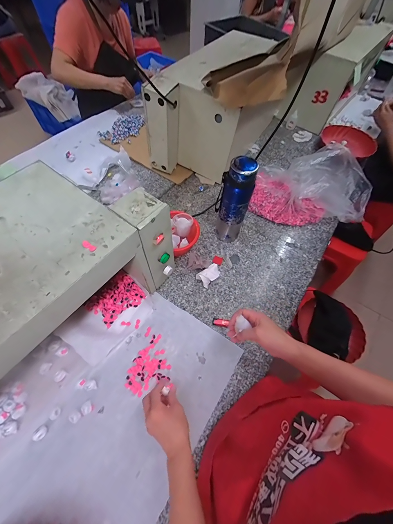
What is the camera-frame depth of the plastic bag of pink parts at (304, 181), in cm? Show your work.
Opposite edges: (251, 196), (371, 188)
Physical size across the line of sight ≈ 43.5 cm
Size in pixels = √((371 - 251)² + (196 - 188)²) = 120 px
Focal length ≈ 220 px
Depth = focal length × physical size / size in pixels = 220 × 43.5 / 120 = 79.8 cm
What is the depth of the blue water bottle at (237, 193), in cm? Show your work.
Opposite edges: (244, 155), (227, 242)
Physical size across the line of sight ≈ 25.5 cm
Size in pixels = √((244 - 227)² + (242 - 155)²) = 89 px
Depth = focal length × physical size / size in pixels = 220 × 25.5 / 89 = 63.0 cm
